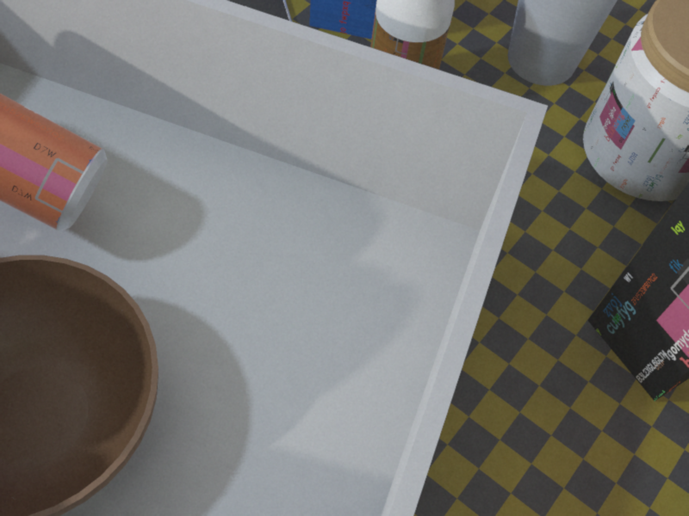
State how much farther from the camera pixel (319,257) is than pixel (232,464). 6.9 centimeters.
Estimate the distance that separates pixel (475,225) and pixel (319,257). 10.2 centimeters.
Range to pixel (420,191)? 53.1 centimeters.
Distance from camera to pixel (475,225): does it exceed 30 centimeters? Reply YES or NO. YES.
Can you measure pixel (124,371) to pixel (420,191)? 20.9 centimeters.
